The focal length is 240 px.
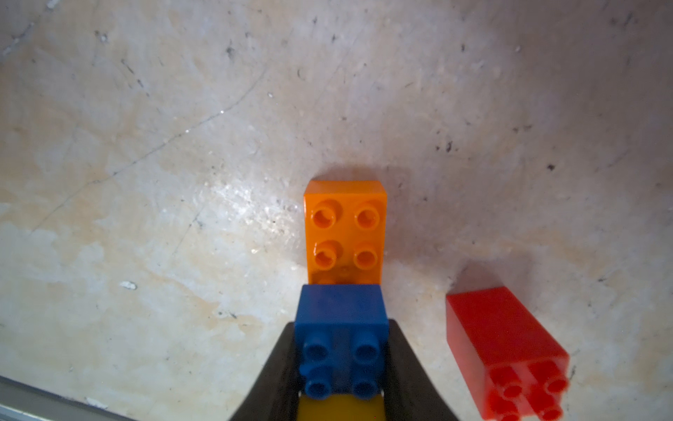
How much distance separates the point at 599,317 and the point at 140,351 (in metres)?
0.27

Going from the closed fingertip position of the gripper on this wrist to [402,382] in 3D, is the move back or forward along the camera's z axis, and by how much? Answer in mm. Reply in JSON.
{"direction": "back", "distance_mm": 30}

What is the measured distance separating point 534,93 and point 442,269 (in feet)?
0.26

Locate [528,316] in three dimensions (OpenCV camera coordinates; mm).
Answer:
(84, 45, 104)

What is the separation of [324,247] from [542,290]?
0.12m

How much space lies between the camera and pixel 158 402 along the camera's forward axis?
15.6 centimetres

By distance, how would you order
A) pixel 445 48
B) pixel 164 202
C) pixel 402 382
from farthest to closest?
1. pixel 164 202
2. pixel 445 48
3. pixel 402 382

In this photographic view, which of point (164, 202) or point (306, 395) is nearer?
point (306, 395)

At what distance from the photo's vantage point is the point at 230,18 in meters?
0.09

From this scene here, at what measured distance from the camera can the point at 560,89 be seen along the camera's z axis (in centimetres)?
9.2

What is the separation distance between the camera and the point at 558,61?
88mm

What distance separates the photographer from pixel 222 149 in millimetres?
100

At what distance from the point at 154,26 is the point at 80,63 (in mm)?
33

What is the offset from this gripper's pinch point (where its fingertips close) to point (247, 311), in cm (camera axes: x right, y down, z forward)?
(-5.1, 0.3, 3.4)

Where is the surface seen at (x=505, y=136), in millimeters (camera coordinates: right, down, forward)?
(69, -27, 97)

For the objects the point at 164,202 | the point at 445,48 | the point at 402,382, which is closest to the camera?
the point at 402,382

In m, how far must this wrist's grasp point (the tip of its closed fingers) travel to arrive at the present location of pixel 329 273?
0.03

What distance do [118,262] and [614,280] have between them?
25.6 centimetres

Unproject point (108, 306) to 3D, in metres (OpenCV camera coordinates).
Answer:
(-0.126, 0.051, 0.129)

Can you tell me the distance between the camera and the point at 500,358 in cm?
8.9

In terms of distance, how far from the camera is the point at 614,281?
0.402 ft

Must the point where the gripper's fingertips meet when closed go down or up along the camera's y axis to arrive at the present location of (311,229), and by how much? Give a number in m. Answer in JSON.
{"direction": "up", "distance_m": 0.043}

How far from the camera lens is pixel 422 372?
67 mm

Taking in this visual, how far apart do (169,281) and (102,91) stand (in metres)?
0.09

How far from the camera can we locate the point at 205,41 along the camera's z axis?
8.7 cm

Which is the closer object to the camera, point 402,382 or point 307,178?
point 402,382

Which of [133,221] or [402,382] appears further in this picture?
[133,221]
